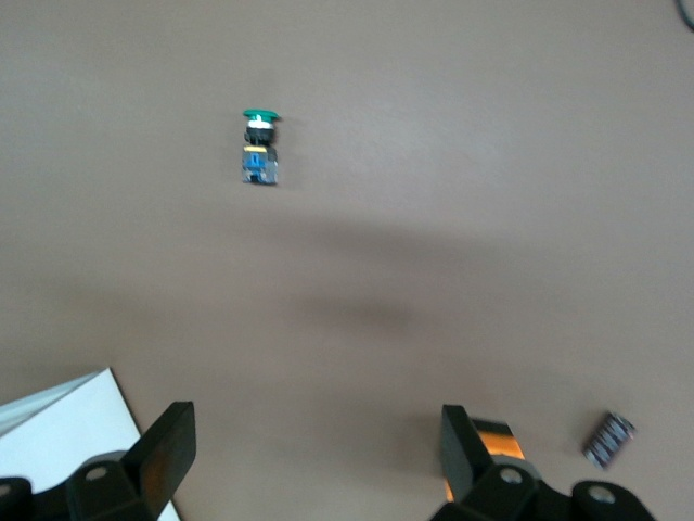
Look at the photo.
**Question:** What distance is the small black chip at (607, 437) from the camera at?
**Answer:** About 49.1 centimetres.

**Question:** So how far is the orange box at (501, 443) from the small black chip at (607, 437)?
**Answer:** About 12.9 centimetres.

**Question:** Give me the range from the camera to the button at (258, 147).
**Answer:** I'd estimate 45.6 centimetres.

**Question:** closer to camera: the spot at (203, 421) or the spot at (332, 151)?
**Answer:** That would be the spot at (332, 151).

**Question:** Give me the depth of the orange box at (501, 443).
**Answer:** It's roughly 48.3 centimetres from the lens.

